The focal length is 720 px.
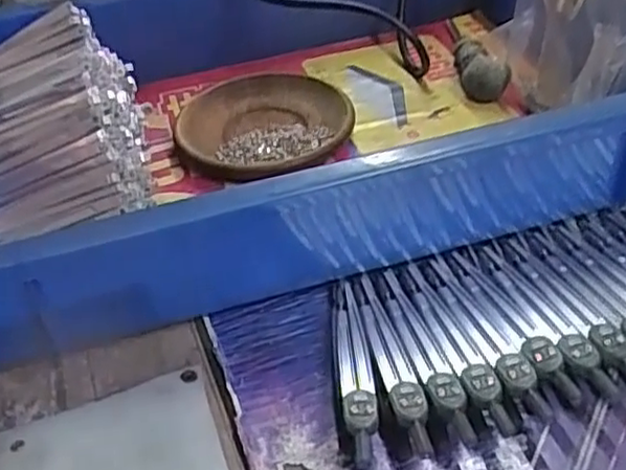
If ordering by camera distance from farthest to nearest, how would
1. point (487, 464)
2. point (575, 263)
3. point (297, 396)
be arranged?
point (575, 263), point (297, 396), point (487, 464)

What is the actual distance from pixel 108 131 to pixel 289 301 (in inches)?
5.39

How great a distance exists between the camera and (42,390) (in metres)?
0.333

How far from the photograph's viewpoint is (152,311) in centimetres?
34.2

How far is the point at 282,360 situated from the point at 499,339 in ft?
0.324

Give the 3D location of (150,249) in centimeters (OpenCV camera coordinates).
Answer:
(-7.1, 0.6, 30.8)

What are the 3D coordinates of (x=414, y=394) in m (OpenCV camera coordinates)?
(0.041, 0.064, 0.292)

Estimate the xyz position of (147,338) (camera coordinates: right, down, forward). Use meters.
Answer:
(-0.082, 0.051, 0.353)

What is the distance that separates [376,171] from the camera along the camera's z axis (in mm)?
320

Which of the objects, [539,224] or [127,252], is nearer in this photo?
[127,252]

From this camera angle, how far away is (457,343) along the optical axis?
0.322m

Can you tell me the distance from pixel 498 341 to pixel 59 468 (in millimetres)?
193

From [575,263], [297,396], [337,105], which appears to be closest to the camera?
[297,396]

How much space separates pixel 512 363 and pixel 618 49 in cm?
18.3

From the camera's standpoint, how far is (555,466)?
0.948ft

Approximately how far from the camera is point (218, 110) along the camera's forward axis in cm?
49.7

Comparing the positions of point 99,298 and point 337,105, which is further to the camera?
point 337,105

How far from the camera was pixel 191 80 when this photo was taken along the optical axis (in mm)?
528

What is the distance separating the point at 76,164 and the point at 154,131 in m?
0.124

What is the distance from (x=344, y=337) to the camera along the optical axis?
34.0 centimetres

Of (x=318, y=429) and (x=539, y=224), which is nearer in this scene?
(x=318, y=429)

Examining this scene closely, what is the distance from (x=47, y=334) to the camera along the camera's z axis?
0.329m

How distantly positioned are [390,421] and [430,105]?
262mm
